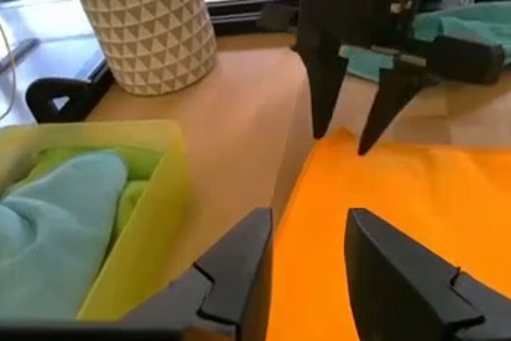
Query: How far forward of the tool tip is the light blue towel near x=0, y=248, along the tool axis (cm)? Just the number.
Result: 16.3
Query: Where does the light blue towel near x=0, y=248 lie vertically with respect to the gripper's line of approach, according to the wrist camera (cm)? Just the number. Count down as positive.
Result: 10.6
Query: How should I move, left or right, to get my gripper in line with the light blue towel near x=0, y=248?
Result: left
